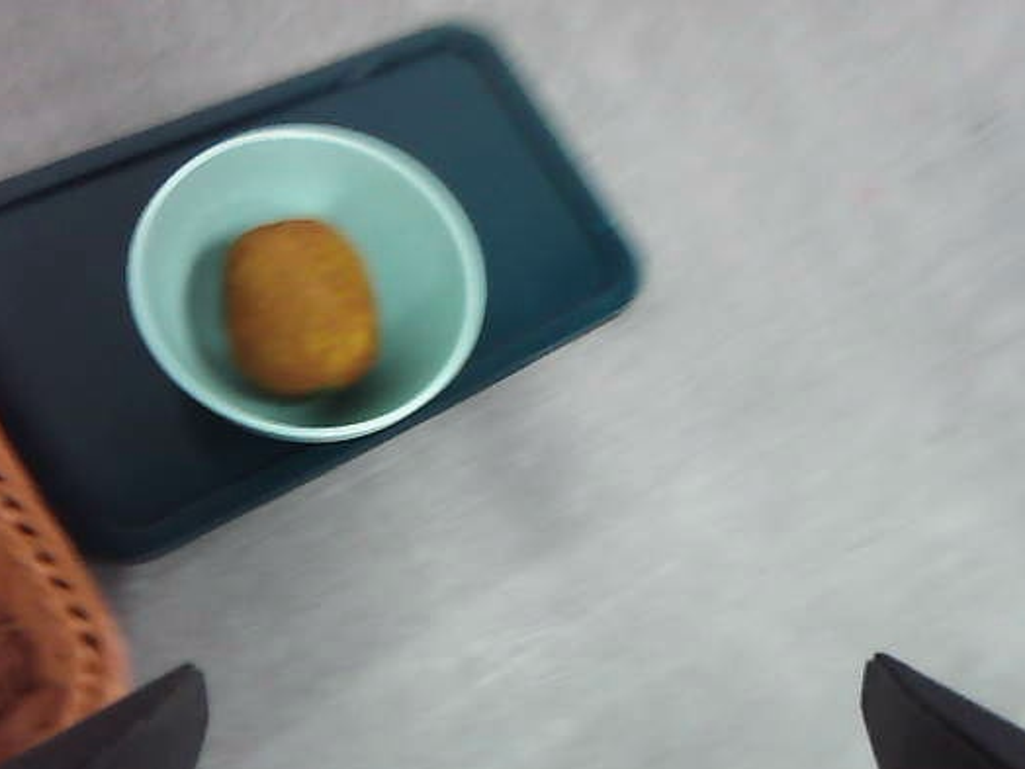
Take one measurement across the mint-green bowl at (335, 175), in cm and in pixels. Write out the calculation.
Actual span ≈ 12.4 cm
Opposite edges: (190, 163), (427, 401)
Apparent span = sqrt((427 - 190)^2 + (401 - 163)^2) = 336 px
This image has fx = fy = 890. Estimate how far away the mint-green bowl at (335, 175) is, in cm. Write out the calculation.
Depth = focal length * actual span / apparent span = 890 * 12.4 / 336 = 32.8 cm
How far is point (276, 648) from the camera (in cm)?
34.0
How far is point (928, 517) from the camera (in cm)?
42.0
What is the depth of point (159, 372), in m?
0.357
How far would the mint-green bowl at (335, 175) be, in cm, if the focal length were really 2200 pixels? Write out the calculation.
Depth = focal length * actual span / apparent span = 2200 * 12.4 / 336 = 81.2 cm
